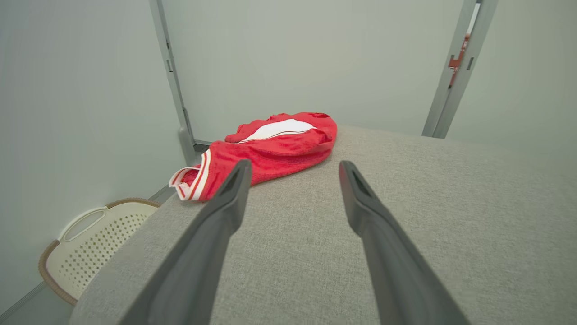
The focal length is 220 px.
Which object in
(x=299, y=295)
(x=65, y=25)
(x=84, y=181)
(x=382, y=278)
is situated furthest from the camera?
(x=84, y=181)

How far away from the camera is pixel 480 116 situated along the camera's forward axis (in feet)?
2.186

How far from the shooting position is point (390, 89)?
2.306 feet

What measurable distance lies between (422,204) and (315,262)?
16.0 cm

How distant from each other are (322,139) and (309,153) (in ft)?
0.107

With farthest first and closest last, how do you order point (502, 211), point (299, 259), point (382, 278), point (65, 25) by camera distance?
point (65, 25) → point (502, 211) → point (299, 259) → point (382, 278)

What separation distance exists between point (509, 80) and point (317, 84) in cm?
55.5

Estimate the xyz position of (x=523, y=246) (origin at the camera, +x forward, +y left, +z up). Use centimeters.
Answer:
(22.2, -25.2, -9.7)

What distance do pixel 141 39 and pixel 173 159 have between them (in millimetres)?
376

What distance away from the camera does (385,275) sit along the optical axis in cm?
6.0

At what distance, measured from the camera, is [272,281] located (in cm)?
20.5

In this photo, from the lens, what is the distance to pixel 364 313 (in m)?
0.183

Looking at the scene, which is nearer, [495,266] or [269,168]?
[495,266]

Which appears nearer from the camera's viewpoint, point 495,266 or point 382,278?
point 382,278

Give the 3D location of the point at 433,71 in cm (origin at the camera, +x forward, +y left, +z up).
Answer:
(64.6, -43.3, 25.1)

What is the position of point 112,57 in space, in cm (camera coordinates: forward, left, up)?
(50.1, 41.7, 23.3)

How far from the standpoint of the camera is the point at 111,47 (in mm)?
495

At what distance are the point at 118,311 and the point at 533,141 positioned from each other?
1.047 metres

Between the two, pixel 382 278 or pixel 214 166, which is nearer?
pixel 382 278

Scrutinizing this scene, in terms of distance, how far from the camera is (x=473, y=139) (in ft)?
2.307

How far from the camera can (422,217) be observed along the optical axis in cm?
25.8

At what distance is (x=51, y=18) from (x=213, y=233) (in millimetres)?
599

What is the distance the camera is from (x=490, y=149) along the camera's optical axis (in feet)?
1.333
